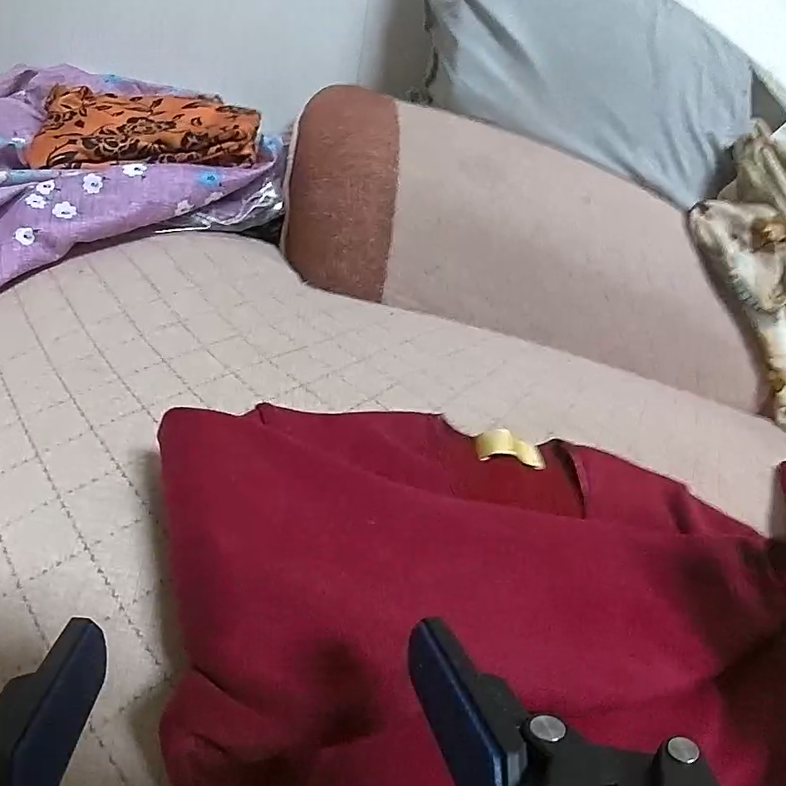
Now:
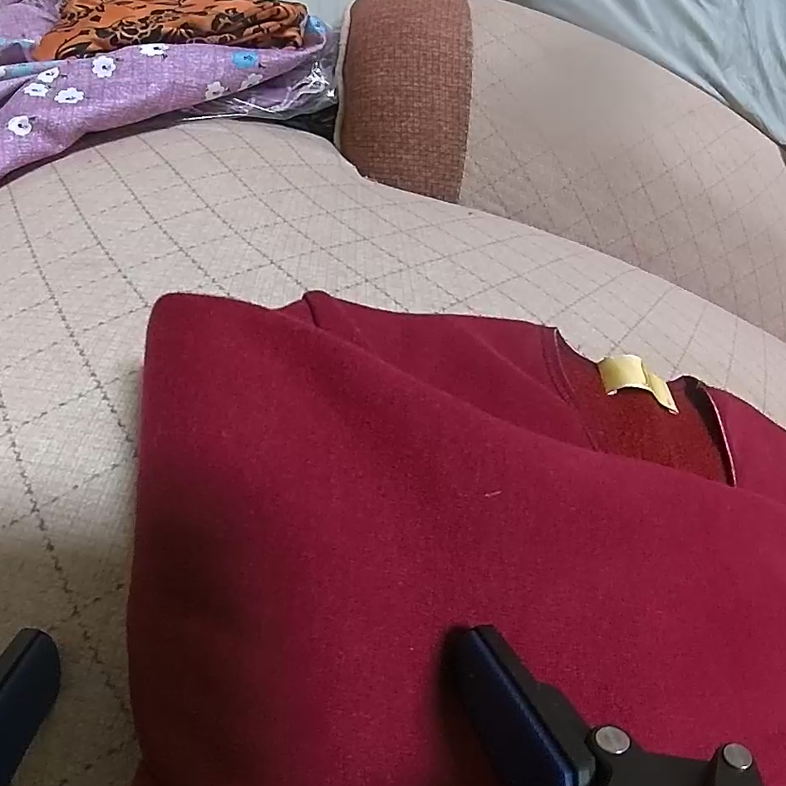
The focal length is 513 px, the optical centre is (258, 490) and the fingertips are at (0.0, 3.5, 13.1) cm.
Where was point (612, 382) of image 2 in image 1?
[484, 451]
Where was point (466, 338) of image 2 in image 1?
[370, 430]
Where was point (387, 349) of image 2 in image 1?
[316, 440]
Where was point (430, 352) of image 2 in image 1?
[346, 441]
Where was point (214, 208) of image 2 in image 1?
[185, 322]
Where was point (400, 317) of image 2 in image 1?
[323, 417]
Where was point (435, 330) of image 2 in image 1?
[349, 425]
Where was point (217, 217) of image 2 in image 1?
[188, 331]
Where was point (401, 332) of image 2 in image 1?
[324, 428]
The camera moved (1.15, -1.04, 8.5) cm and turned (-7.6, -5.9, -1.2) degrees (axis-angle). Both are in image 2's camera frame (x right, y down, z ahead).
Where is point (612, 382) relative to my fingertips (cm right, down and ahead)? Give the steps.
Match in image 1: (484, 451)
Lens distortion: too large to triangulate
Depth ≈ 18.1 cm
Right of the camera ≈ 15.5 cm
Down from the camera ≈ -4.7 cm
From the fingertips = (right, down, depth) - fingertips = (15.5, -4.7, 18.1) - (0.0, 3.5, 13.1) = (15.5, -8.2, 5.0) cm
Between the fingers? no
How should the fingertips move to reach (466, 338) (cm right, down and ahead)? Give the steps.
Match in image 1: (370, 430)
Lens distortion: too large to triangulate
Depth ≈ 17.3 cm
Right of the camera ≈ 7.7 cm
Down from the camera ≈ -5.6 cm
From the fingertips = (right, down, depth) - fingertips = (7.7, -5.6, 17.3) - (0.0, 3.5, 13.1) = (7.7, -9.1, 4.2) cm
Between the fingers? no
